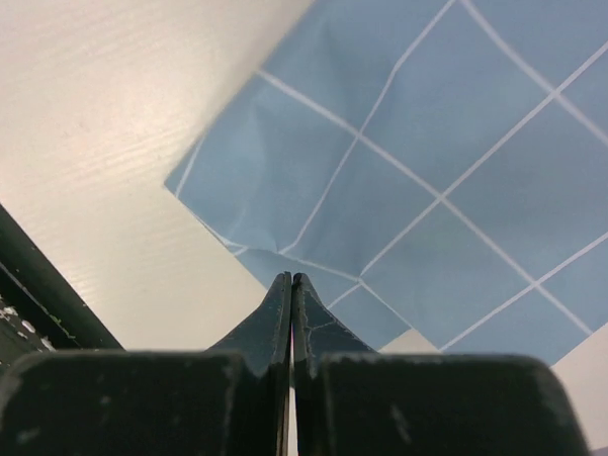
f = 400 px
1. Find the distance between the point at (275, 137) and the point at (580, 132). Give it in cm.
I get 19.1 centimeters.
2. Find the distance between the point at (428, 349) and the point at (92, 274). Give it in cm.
I get 27.4 centimeters.
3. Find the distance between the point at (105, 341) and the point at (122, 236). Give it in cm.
I get 10.6 centimeters.
